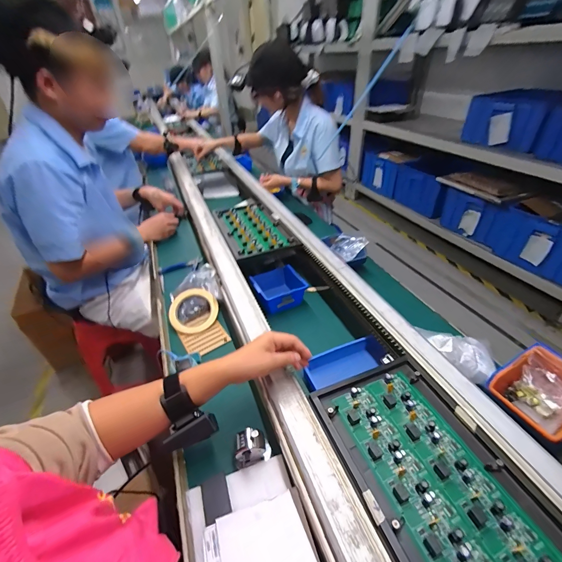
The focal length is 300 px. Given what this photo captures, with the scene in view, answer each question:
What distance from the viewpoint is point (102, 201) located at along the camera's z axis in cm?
86.6

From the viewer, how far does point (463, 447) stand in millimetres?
394

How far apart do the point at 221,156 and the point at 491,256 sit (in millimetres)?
1902

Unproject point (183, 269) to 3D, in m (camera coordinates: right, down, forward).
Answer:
(-0.289, -0.035, 0.875)

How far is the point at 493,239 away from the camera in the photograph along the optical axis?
1.956 m

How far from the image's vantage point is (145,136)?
1.570 m

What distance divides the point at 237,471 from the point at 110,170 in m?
1.818

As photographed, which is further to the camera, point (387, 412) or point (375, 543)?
point (387, 412)

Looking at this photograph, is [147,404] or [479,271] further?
[479,271]

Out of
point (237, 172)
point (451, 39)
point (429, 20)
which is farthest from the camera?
point (429, 20)

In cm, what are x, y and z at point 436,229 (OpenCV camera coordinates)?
(130.9, -43.8, 250.4)

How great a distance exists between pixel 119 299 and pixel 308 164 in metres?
0.941

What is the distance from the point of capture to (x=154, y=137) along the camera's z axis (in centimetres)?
159.8

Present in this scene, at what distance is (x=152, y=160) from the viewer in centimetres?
173.2

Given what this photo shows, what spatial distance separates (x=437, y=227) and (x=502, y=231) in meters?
0.617

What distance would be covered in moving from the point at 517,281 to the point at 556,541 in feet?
6.920

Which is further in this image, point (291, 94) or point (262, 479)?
point (291, 94)

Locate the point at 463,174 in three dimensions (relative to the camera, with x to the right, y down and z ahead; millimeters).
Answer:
(1341, -782, 2177)

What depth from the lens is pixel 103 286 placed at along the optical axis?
36.71 inches

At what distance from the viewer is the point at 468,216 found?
212.6 centimetres

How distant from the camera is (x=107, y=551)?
0.241m

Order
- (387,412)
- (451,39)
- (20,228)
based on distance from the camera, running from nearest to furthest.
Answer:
(387,412) < (20,228) < (451,39)

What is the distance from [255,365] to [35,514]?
10.11 inches
